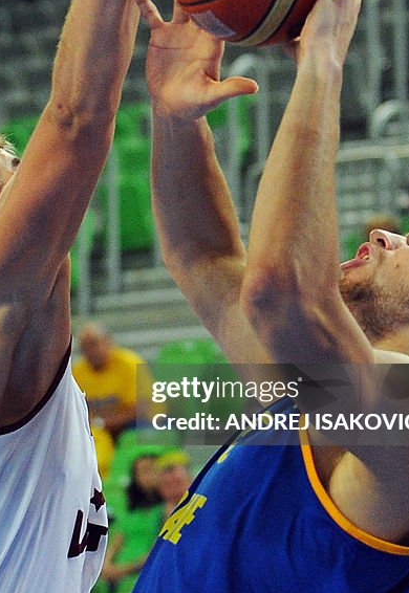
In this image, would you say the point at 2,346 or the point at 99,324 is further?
the point at 99,324

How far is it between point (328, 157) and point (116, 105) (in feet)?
1.59

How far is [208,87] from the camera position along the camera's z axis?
22.7 feet

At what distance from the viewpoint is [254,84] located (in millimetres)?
6482

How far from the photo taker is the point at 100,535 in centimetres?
729

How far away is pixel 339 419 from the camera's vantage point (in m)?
6.54

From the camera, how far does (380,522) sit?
21.4 ft

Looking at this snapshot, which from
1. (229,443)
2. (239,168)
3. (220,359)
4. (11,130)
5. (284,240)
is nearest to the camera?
(284,240)

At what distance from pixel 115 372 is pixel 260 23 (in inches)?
453

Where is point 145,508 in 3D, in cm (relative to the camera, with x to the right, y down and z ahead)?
(-27, 96, 1595)

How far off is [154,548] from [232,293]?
2.60 feet

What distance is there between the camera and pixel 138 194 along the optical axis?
22.9 meters

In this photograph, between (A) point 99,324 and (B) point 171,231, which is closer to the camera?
(B) point 171,231

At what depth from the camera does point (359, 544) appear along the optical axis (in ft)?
21.5

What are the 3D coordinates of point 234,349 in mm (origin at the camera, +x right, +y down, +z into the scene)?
(65, 115, 7649)

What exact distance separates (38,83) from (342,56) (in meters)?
23.7

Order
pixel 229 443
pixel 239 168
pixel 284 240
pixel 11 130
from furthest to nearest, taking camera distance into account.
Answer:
pixel 11 130
pixel 239 168
pixel 229 443
pixel 284 240

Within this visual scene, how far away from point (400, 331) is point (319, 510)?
1.85 ft

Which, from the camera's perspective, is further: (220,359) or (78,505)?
(220,359)

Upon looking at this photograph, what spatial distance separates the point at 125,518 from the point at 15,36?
1754 cm

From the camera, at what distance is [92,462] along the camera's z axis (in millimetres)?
7125

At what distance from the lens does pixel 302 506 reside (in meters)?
6.71

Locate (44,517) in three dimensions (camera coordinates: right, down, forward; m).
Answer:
(-0.31, 0.43, 6.85)
